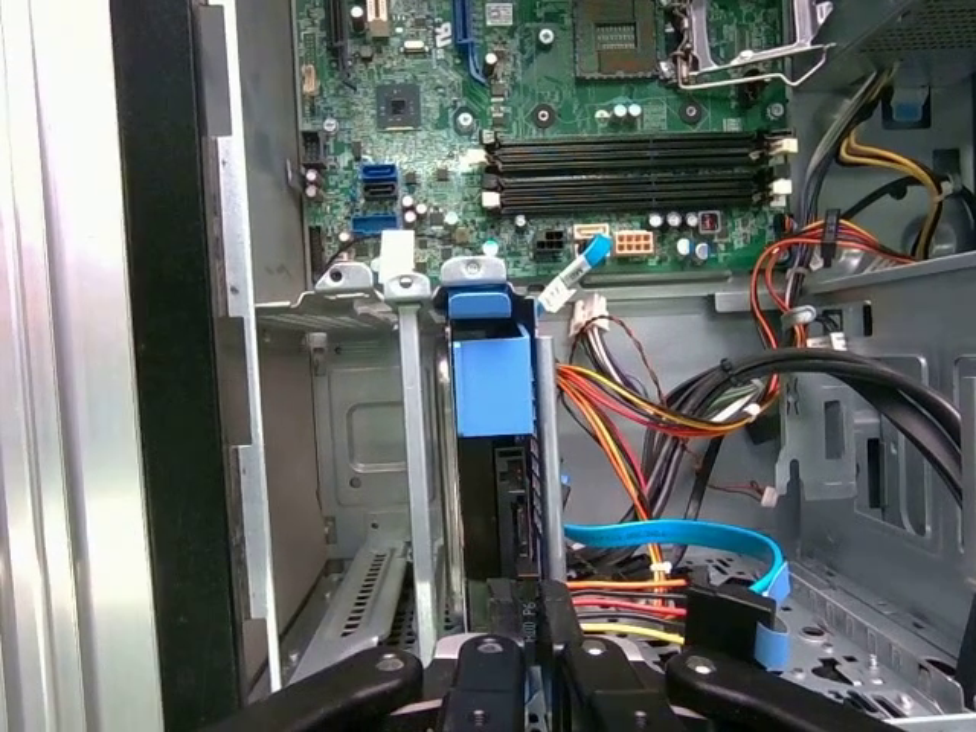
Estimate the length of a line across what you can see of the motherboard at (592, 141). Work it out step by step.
Real size ≈ 22.8 cm
Opposite edges: (302, 141), (773, 141)
Size in the image = 773 − 302 = 471 px
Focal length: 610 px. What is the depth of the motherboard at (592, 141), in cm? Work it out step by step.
Depth = focal length × real size ÷ size in the image = 610 × 22.8 ÷ 471 = 29.5 cm
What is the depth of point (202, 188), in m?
0.142
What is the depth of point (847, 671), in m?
0.203
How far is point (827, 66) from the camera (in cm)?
28.7
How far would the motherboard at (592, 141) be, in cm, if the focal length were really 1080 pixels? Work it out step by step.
Depth = focal length × real size ÷ size in the image = 1080 × 22.8 ÷ 471 = 52.3 cm
